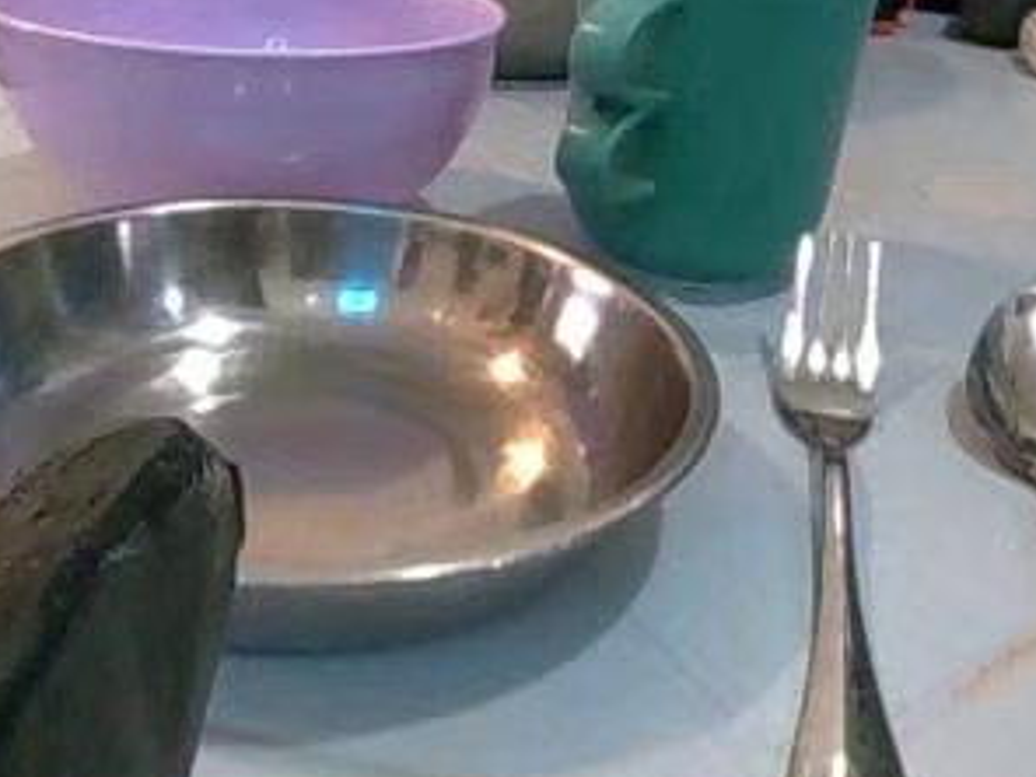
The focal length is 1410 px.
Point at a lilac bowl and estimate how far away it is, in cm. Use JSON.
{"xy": [173, 71], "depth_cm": 32.2}
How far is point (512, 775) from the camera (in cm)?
21.3
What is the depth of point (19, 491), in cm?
8.5
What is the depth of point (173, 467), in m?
0.090
